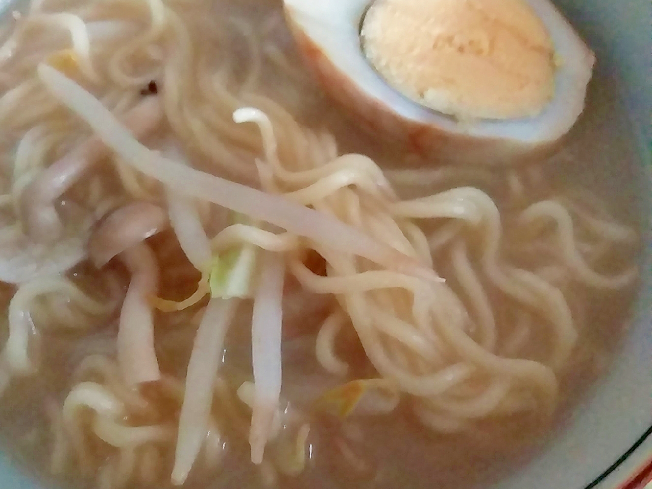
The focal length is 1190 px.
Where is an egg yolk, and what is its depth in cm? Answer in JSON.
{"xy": [460, 47], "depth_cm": 21.4}
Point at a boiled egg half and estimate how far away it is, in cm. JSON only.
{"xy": [436, 41], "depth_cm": 21.5}
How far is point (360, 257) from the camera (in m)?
0.195
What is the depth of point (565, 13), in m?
0.223
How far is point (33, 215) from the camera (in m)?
0.205
